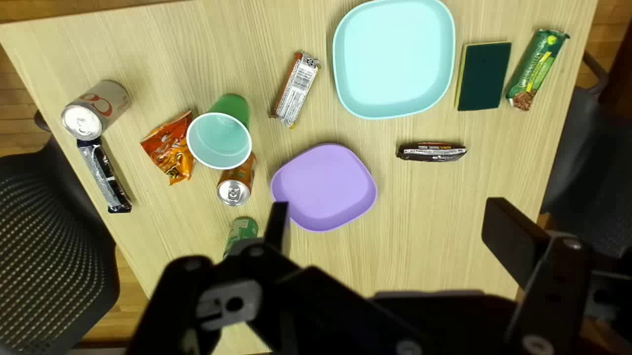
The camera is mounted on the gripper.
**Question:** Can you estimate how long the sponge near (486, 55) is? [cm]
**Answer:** 10.8

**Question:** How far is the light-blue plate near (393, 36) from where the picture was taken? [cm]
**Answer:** 56.3

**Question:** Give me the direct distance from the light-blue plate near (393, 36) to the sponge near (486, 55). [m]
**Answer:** 0.151

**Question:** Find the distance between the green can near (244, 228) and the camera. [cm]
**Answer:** 72.3

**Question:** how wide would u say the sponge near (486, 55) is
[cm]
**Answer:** 7.7

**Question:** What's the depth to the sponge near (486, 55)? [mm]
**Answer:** 571

